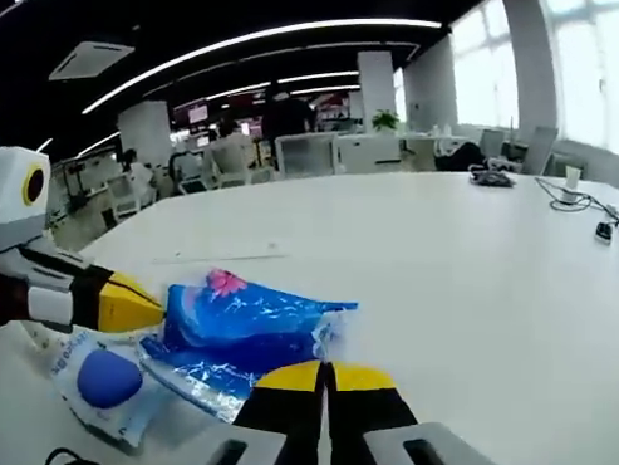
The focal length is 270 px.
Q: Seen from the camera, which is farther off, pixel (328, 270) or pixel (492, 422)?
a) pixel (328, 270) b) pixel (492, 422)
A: a
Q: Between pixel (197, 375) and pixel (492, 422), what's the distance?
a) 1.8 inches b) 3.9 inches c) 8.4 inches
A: c
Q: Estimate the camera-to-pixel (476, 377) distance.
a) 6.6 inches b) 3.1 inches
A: a
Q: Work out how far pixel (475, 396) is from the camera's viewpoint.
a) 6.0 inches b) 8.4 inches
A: a
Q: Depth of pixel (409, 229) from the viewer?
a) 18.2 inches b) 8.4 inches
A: a
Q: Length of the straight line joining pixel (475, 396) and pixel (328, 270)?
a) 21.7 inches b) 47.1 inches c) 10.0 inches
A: c
